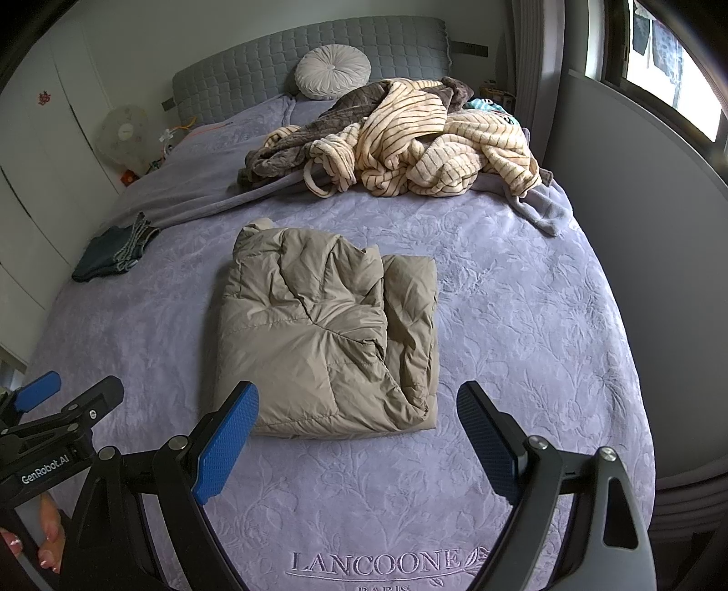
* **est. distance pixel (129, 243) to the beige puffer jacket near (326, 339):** 30.7 inches.
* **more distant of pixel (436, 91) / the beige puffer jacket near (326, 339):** Pixel (436, 91).
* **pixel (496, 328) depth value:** 15.4 inches.
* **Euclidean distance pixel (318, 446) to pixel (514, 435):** 12.4 inches.
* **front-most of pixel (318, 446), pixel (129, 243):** Pixel (318, 446).
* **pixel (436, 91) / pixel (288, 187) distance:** 18.2 inches.
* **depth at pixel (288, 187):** 26.1 inches.
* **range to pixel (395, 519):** 10.5 inches.
